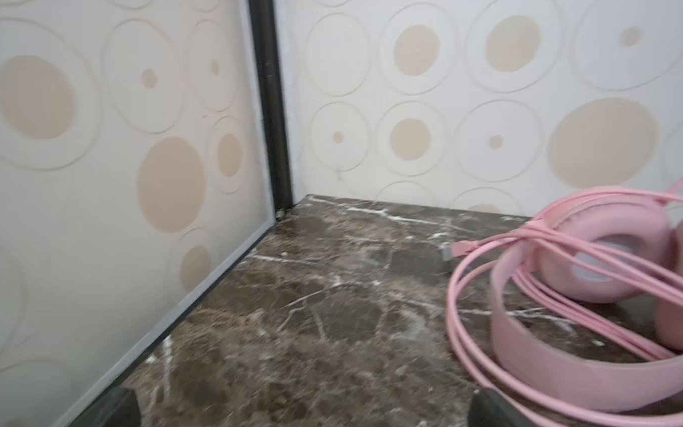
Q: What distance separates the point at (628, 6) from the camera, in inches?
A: 15.6 inches.
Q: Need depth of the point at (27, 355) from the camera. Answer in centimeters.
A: 24.7 centimeters.
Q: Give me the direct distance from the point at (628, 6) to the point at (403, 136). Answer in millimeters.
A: 262 millimeters.
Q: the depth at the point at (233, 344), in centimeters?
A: 29.9 centimeters.
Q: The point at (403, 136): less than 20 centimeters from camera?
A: No.
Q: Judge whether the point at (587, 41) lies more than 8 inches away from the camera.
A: Yes.
